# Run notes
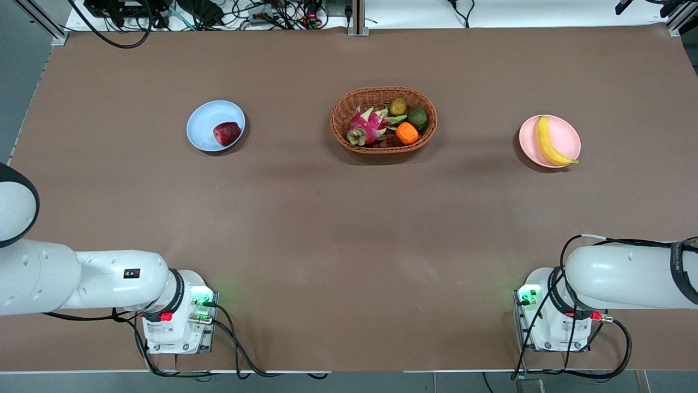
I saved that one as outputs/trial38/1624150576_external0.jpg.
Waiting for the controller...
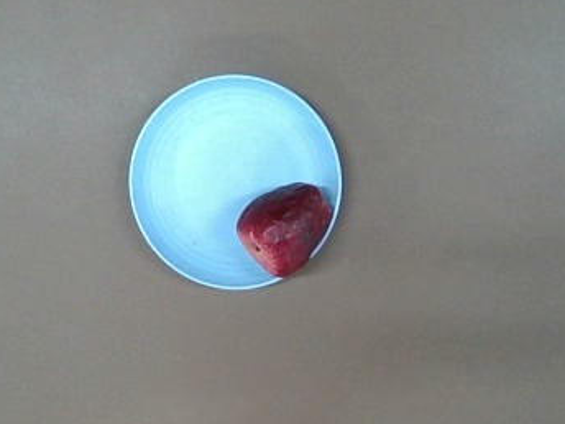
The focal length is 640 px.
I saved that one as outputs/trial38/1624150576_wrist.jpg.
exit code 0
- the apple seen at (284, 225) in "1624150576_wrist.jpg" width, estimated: 8.7cm
